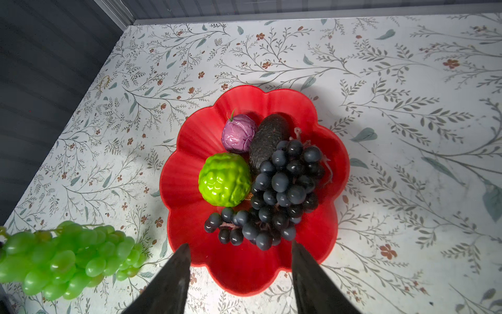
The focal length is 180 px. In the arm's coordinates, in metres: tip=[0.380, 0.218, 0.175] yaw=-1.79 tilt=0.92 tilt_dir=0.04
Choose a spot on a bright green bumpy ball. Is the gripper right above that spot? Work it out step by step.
Bright green bumpy ball: at (223, 174)
Where the gripper would land: (273, 243)
Offset right in the image ≈ -0.051 m
Offset up in the image ≈ 0.072 m
Image right, in the arm's axes = (cos(yaw), sin(yaw)) = (cos(-1.79), sin(-1.79)) = (-0.217, -0.976)
Image up, in the arm's axes = (-sin(yaw), cos(yaw)) = (0.976, -0.217)
Move = offset right × image right + offset up × image up = -0.051 × (-0.217, -0.976) + 0.072 × (0.976, -0.217) = (0.081, 0.034) m
Goal = tip + move = (0.380, 0.218) + (0.081, 0.034) = (0.461, 0.252) m
Distance to move = √(0.081² + 0.034²) = 0.088 m
Lined up (within 0.02 m)? 0.088 ≥ 0.02, so no
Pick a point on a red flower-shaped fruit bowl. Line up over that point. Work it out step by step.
Red flower-shaped fruit bowl: at (243, 268)
Where the gripper would land: (273, 243)
Offset right in the image ≈ -0.040 m
Offset up in the image ≈ -0.026 m
Image right, in the arm's axes = (cos(yaw), sin(yaw)) = (cos(-1.79), sin(-1.79)) = (-0.217, -0.976)
Image up, in the arm's axes = (-sin(yaw), cos(yaw)) = (0.976, -0.217)
Move = offset right × image right + offset up × image up = -0.040 × (-0.217, -0.976) + (-0.026) × (0.976, -0.217) = (-0.017, 0.045) m
Goal = tip + move = (0.380, 0.218) + (-0.017, 0.045) = (0.363, 0.263) m
Distance to move = √((-0.017)² + 0.045²) = 0.048 m
Lined up before moving (within 0.02 m)? 0.048 ≥ 0.02, so no
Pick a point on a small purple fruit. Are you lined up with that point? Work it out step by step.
Small purple fruit: at (239, 130)
Where the gripper would land: (273, 243)
Offset right in the image ≈ -0.036 m
Offset up in the image ≈ 0.134 m
Image right, in the arm's axes = (cos(yaw), sin(yaw)) = (cos(-1.79), sin(-1.79)) = (-0.217, -0.976)
Image up, in the arm's axes = (-sin(yaw), cos(yaw)) = (0.976, -0.217)
Move = offset right × image right + offset up × image up = -0.036 × (-0.217, -0.976) + 0.134 × (0.976, -0.217) = (0.139, 0.006) m
Goal = tip + move = (0.380, 0.218) + (0.139, 0.006) = (0.519, 0.224) m
Distance to move = √(0.139² + 0.006²) = 0.139 m
Lined up (within 0.02 m)? 0.139 ≥ 0.02, so no
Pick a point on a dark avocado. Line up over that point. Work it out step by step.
Dark avocado: at (272, 132)
Where the gripper would land: (273, 243)
Offset right in the image ≈ 0.010 m
Offset up in the image ≈ 0.123 m
Image right, in the arm's axes = (cos(yaw), sin(yaw)) = (cos(-1.79), sin(-1.79)) = (-0.217, -0.976)
Image up, in the arm's axes = (-sin(yaw), cos(yaw)) = (0.976, -0.217)
Move = offset right × image right + offset up × image up = 0.010 × (-0.217, -0.976) + 0.123 × (0.976, -0.217) = (0.118, -0.036) m
Goal = tip + move = (0.380, 0.218) + (0.118, -0.036) = (0.498, 0.182) m
Distance to move = √(0.118² + (-0.036)²) = 0.123 m
Lined up before moving (within 0.02 m)? 0.123 ≥ 0.02, so no
